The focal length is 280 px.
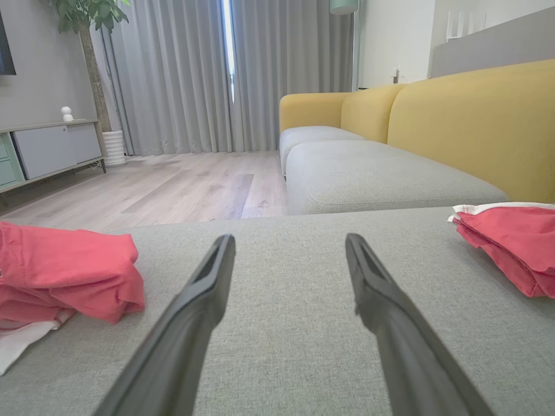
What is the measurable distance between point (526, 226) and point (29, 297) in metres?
0.49

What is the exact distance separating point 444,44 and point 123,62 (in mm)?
3405

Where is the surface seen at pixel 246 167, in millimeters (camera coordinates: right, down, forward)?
(-294, -383, 2755)

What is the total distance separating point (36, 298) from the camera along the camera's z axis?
9.61 inches

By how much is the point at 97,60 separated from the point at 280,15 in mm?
2163

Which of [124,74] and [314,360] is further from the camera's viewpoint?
[124,74]

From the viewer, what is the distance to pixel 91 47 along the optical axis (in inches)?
109.54

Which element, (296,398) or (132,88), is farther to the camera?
(132,88)

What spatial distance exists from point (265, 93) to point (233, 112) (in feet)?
1.52

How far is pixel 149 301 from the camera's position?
29.0cm

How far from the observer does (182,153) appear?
374.2 centimetres

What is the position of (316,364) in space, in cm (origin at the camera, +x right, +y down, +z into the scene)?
(3.0, 12.1, 21.0)

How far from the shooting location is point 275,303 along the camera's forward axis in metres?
0.27

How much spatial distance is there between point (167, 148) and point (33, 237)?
374.3cm

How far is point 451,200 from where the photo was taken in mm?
695

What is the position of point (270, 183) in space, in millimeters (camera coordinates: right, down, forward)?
(-49, -186, 2183)

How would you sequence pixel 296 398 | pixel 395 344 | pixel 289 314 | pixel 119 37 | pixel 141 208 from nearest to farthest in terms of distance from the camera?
pixel 395 344, pixel 296 398, pixel 289 314, pixel 141 208, pixel 119 37

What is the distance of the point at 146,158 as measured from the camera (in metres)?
3.54

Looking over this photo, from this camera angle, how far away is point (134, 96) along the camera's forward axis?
353.3 centimetres

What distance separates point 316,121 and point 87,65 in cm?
229.5

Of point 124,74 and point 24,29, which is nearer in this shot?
point 24,29

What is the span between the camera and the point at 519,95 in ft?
2.44

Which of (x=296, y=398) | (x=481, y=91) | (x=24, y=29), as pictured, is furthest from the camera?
(x=24, y=29)
